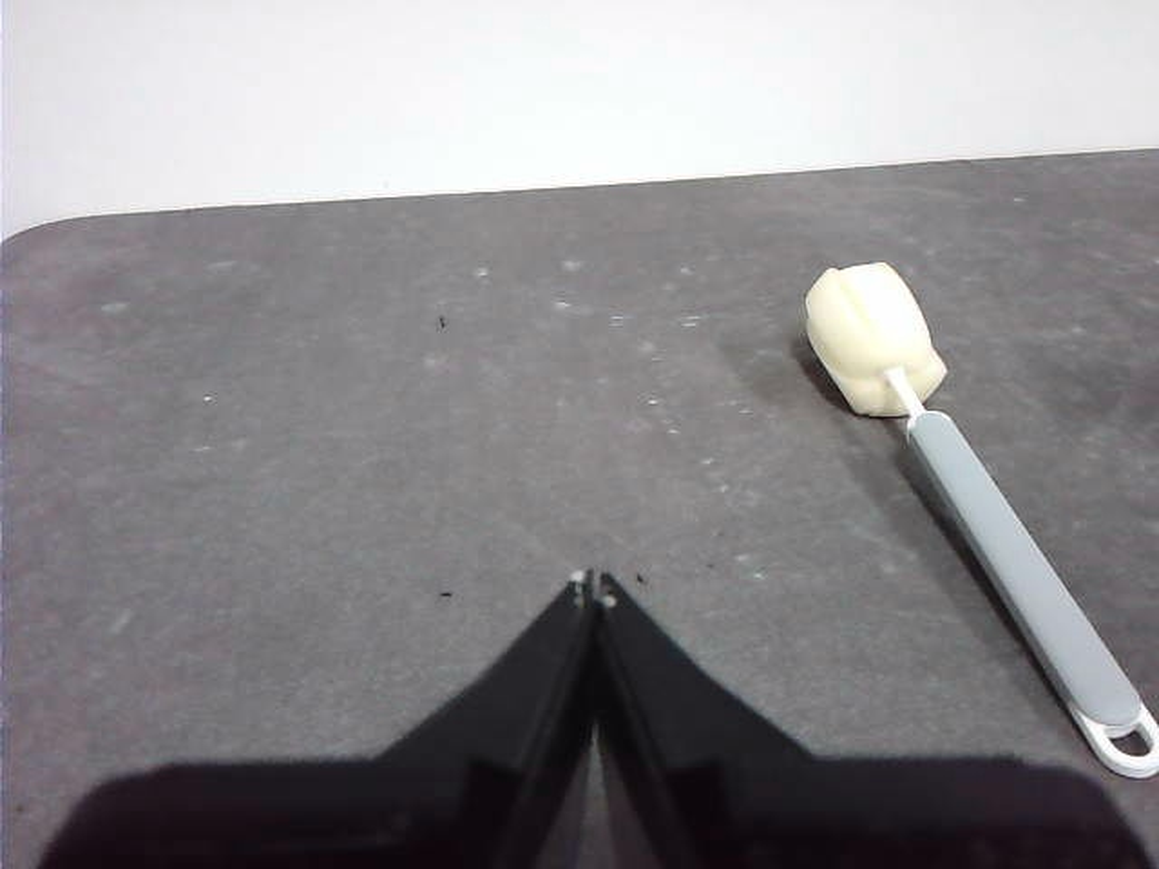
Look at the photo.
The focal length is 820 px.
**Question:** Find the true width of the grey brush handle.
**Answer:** 1.9 centimetres.

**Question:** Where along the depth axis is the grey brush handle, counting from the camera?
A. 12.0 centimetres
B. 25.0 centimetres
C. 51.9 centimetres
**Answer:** B. 25.0 centimetres

